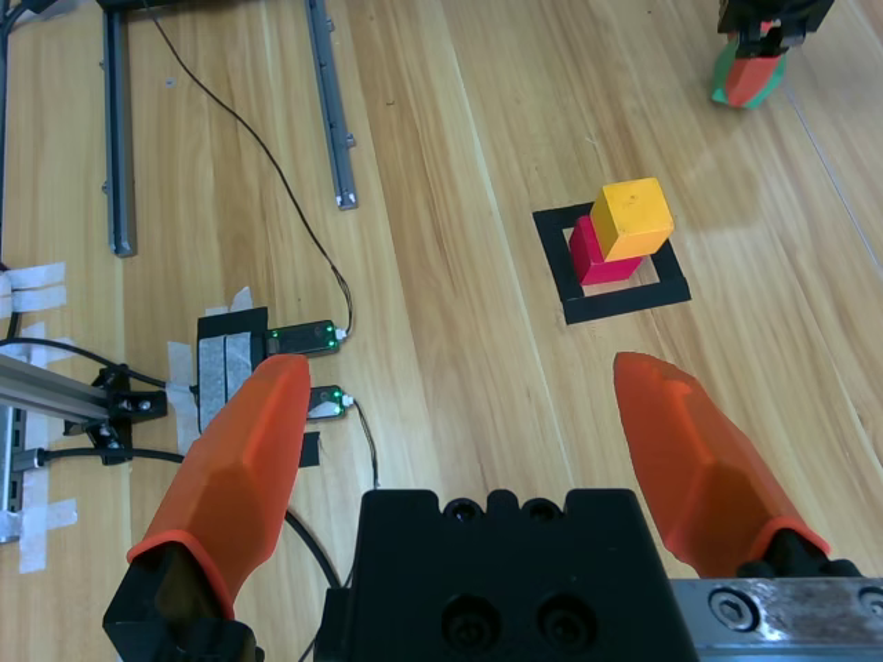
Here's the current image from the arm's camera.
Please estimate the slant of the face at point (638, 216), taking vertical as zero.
About 87°.
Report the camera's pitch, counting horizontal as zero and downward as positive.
About 71°.
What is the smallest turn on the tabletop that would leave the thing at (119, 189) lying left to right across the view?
About 78°.
